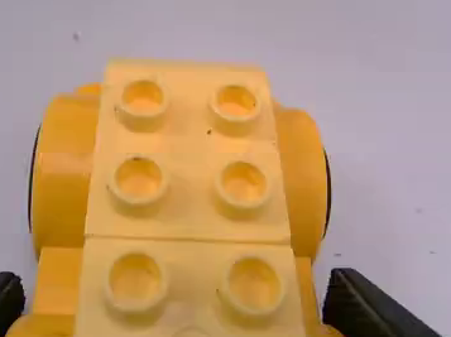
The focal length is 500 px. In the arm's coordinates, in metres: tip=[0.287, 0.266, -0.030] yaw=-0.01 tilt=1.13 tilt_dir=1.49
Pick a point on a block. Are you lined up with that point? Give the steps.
Block: pixel (190, 327)
Going straight down, the gripper lands at: (179, 299)
Gap right in the image: about -0.002 m
Gap up in the image: about -0.011 m
Image right, in the arm's axes = (cos(yaw), sin(yaw)) = (cos(-0.01), sin(-0.01)) = (1.000, -0.010)
Image up, in the arm's axes = (-sin(yaw), cos(yaw)) = (0.010, 1.000)
Move = gap right * image right + gap up * image up = -0.002 * (1.000, -0.010) + (-0.011) * (0.010, 1.000) = (-0.002, -0.011) m
Goal = tip + move = (0.287, 0.266) + (-0.002, -0.011) = (0.285, 0.255) m
Distance to move = sqrt((-0.002)^2 + (-0.011)^2) = 0.011 m
Lined up (within 0.02 m)? 0.011 < 0.02, so yes
